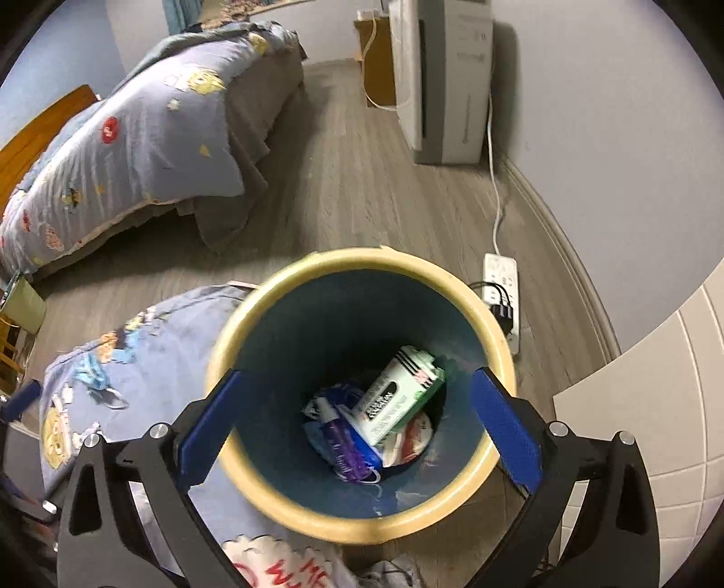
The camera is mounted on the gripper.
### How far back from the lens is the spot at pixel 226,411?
Around 8.9 cm

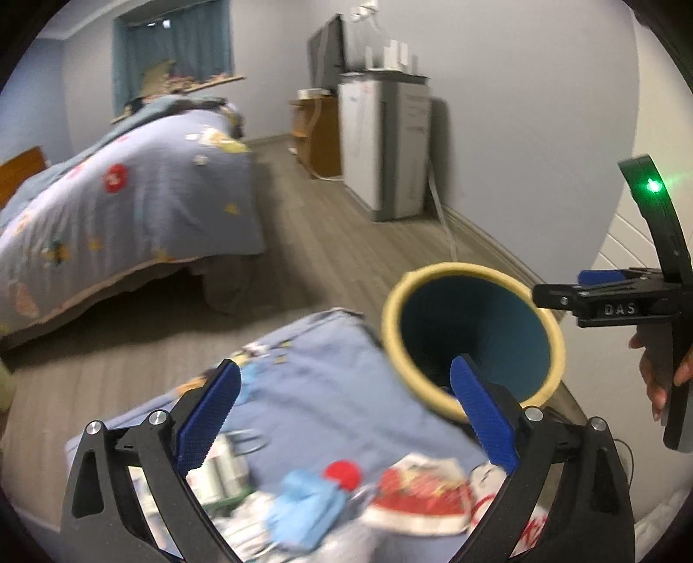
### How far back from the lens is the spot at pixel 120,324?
Around 65.6 cm

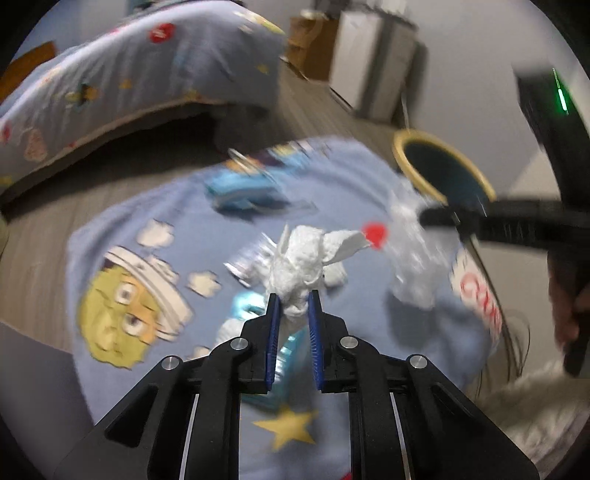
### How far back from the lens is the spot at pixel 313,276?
Around 13.4 cm

